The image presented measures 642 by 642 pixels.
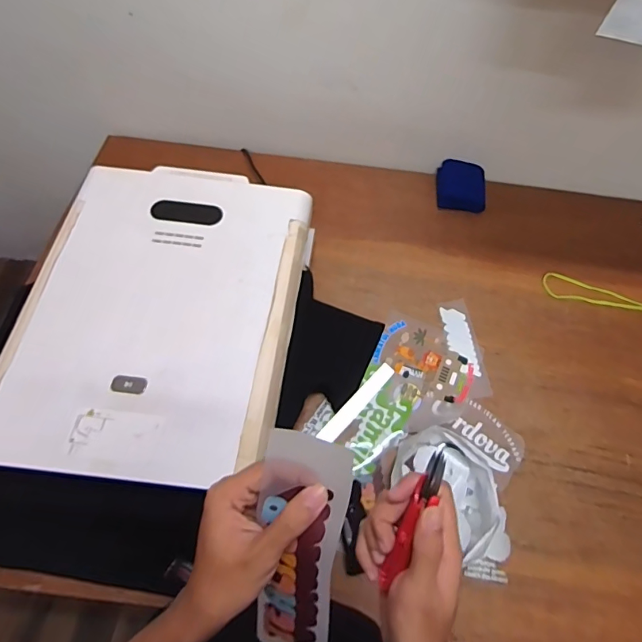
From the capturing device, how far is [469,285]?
93.8 centimetres

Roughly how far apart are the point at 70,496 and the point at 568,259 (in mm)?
1042

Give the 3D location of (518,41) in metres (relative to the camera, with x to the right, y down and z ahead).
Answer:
(0.390, -0.553, 0.832)

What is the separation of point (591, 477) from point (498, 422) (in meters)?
0.181

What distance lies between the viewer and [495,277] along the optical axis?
3.112 feet

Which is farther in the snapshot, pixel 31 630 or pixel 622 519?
pixel 31 630

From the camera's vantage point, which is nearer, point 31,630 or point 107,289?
point 107,289

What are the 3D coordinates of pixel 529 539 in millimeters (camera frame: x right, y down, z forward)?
(341, 348, 758)

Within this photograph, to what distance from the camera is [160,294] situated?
0.735 metres

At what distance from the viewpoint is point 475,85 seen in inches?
35.88

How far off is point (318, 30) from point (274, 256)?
46.0 centimetres

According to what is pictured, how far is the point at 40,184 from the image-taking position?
173.5 cm

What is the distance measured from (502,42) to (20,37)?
1.424m

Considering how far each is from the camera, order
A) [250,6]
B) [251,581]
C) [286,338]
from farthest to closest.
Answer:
[250,6] > [286,338] > [251,581]

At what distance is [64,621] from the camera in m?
1.384

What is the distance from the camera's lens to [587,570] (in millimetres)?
747

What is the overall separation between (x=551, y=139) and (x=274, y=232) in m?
0.687

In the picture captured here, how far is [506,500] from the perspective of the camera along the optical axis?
2.539 ft

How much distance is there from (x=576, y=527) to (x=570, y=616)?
0.409 ft

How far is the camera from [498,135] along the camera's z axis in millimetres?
980

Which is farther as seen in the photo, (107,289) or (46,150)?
(46,150)

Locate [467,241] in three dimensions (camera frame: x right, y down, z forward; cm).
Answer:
(32.7, -18.1, 98.5)

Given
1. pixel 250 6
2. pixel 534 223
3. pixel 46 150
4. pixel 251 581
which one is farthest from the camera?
pixel 46 150
